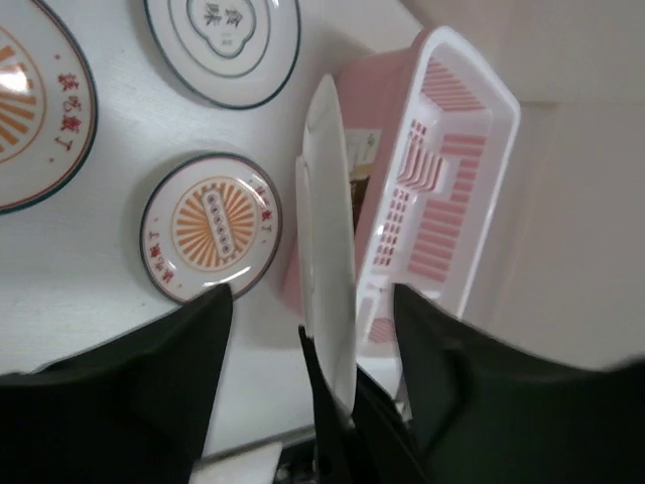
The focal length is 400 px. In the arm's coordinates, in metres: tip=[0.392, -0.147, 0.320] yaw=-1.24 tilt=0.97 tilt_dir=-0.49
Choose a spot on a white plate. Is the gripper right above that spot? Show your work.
White plate: at (232, 49)
Going straight down, the gripper lands at: (73, 200)
Gap right in the image: about 0.167 m
Gap up in the image: about 0.139 m
Image right, in the arm's axes = (cos(yaw), sin(yaw)) = (cos(-1.24), sin(-1.24)) = (0.325, -0.946)
Image up, in the arm's axes = (-sin(yaw), cos(yaw)) = (0.946, 0.325)
Move = gap right * image right + gap up * image up = 0.167 * (0.325, -0.946) + 0.139 * (0.946, 0.325) = (0.186, -0.113) m
Target = tip + move = (0.392, -0.147) + (0.186, -0.113) = (0.578, -0.260) m
Distance to move = sqrt(0.186^2 + (-0.113)^2) = 0.218 m
Lined up (within 0.02 m)? 0.218 >= 0.02, so no
